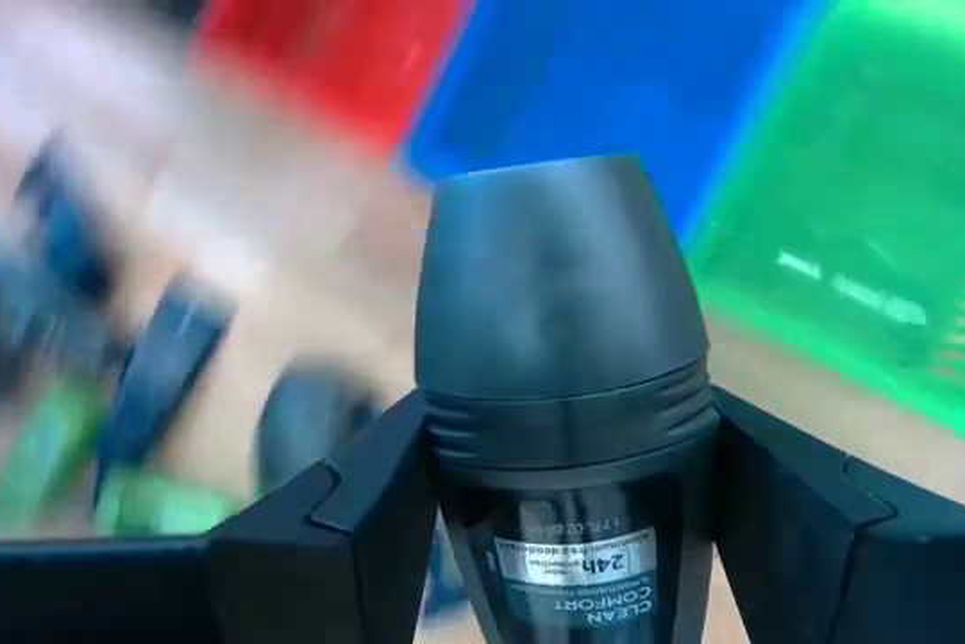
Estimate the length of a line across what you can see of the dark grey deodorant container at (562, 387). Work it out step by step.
Actual span ~ 4.3 cm
Edges: (424, 399), (710, 399)
Span in the image = 710 - 424 = 286 px
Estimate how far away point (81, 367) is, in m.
0.33
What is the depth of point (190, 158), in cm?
32.7
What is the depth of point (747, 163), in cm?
24.5
